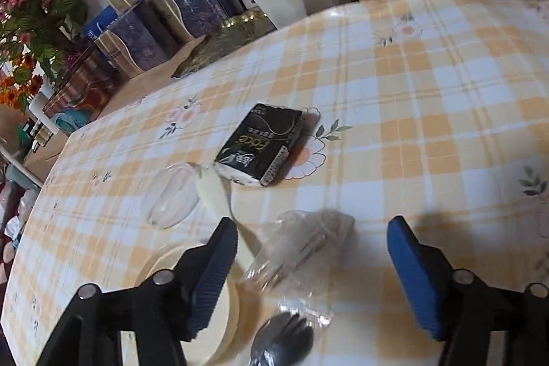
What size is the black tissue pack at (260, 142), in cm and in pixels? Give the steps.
Real size ≈ 6.7 cm
Endpoints: (236, 183), (281, 107)
Size in pixels = √((281 - 236)² + (183 - 107)²) = 88 px
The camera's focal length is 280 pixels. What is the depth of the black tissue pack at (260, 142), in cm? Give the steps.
Depth = focal length × real size / size in pixels = 280 × 6.7 / 88 = 21.3 cm
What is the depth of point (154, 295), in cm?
6.3
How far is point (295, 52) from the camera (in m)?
0.302
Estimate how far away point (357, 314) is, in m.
0.122
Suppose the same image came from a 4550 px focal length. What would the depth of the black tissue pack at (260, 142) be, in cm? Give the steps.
Depth = focal length × real size / size in pixels = 4550 × 6.7 / 88 = 346.4 cm
